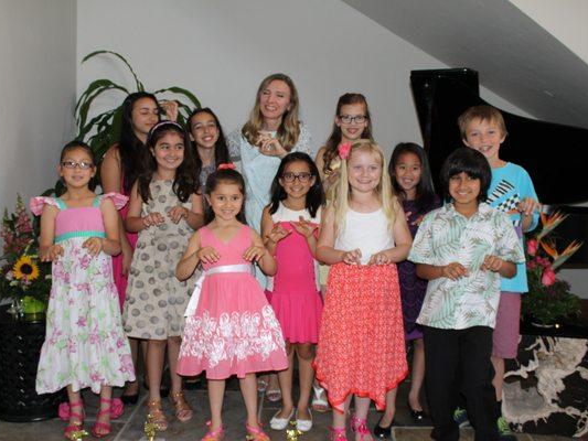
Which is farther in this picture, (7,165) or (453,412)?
(7,165)

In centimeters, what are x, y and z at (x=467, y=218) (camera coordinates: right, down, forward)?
(70, -1, 256)

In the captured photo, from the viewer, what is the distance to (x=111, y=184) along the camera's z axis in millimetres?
3158

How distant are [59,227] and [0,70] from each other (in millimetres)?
1146

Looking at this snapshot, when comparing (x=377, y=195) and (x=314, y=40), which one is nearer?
(x=377, y=195)

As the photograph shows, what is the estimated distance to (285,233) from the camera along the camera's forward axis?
106 inches

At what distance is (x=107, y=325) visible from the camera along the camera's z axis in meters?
2.74

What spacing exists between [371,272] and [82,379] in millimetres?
1322

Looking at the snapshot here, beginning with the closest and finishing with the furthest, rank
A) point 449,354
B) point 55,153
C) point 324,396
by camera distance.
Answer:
point 449,354 < point 324,396 < point 55,153

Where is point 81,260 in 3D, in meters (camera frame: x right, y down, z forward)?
(-0.91, 0.17, 2.71)

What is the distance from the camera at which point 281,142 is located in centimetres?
317

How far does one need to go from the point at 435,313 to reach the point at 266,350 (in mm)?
694

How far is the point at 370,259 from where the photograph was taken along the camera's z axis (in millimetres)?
2506

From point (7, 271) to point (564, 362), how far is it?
2.57m

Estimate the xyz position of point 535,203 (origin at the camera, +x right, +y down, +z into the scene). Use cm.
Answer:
(98, -7, 259)

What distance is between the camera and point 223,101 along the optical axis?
487cm

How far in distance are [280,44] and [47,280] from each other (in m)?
2.71

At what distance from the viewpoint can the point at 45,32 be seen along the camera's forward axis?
418 centimetres

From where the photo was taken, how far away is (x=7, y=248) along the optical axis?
9.77 feet

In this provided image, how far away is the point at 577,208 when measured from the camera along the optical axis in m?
3.90

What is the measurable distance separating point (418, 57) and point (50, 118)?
8.94 ft

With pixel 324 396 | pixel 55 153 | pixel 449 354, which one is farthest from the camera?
pixel 55 153

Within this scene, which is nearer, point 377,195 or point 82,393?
point 377,195
